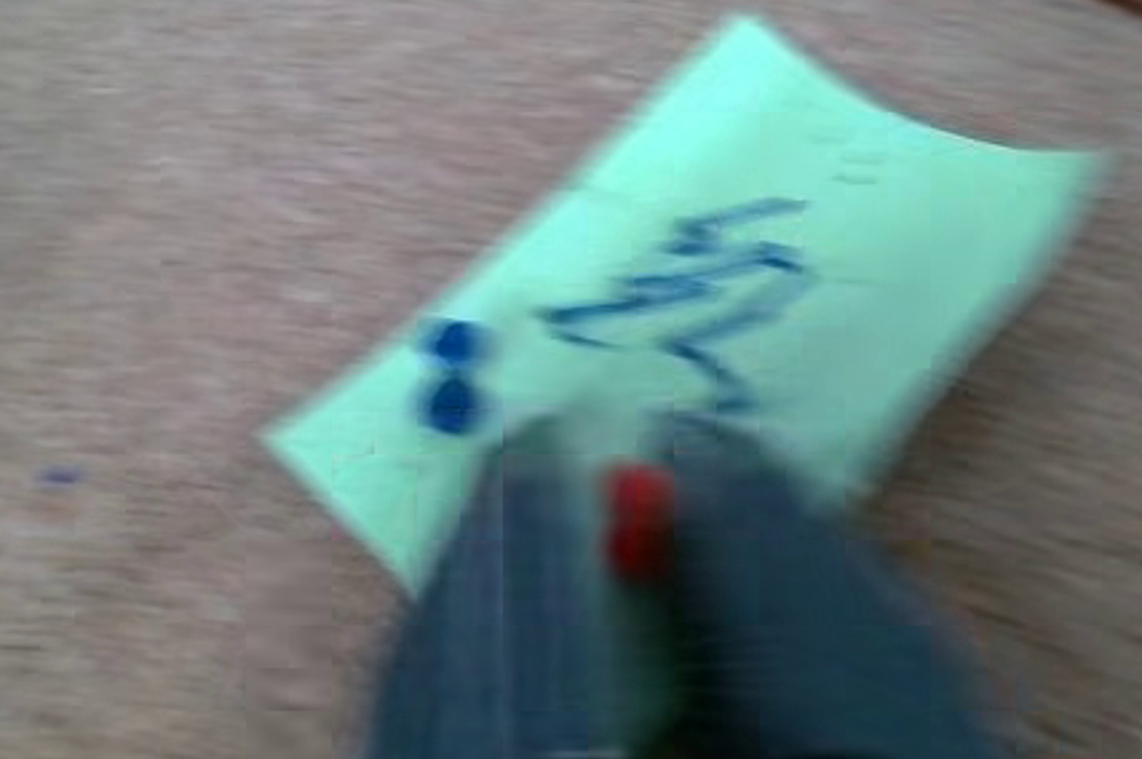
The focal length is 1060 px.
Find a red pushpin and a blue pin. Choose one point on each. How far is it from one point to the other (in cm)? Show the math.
Red pushpin: pixel (640, 522), depth ≈ 9.0 cm
Blue pin: pixel (453, 378), depth ≈ 11.6 cm
Offset in the image plane ≈ 2.1 cm
Depth offset = 11.6 - 9.0 = 2.6 cm
Distance = √(offset in the image plane² + depth offset²) = √(2.1² + 2.6²) = 3.3 cm
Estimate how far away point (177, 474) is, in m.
0.12
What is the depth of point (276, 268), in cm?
13.2
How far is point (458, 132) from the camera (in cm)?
13.8
